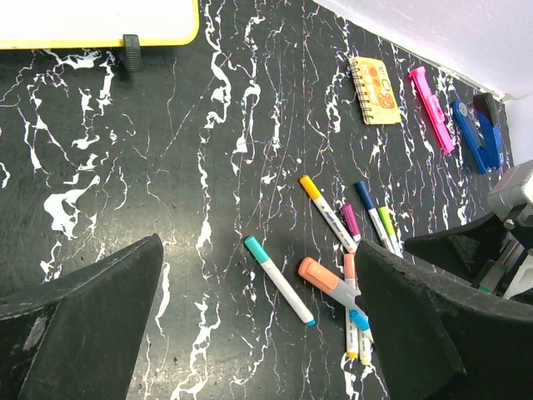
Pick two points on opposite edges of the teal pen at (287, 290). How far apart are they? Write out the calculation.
Real span: about 12.5 cm
Edge pixels: (246, 237), (313, 324)
Apparent span = sqrt((313 - 246)^2 + (324 - 237)^2) = 110 px
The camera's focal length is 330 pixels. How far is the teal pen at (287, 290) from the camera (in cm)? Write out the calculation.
Depth = focal length * real span / apparent span = 330 * 12.5 / 110 = 37.5 cm
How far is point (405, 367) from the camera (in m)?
0.096
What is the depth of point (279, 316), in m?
0.353
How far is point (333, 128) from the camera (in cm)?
44.8
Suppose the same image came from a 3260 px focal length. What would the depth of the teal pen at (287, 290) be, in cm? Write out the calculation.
Depth = focal length * real span / apparent span = 3260 * 12.5 / 110 = 370.5 cm
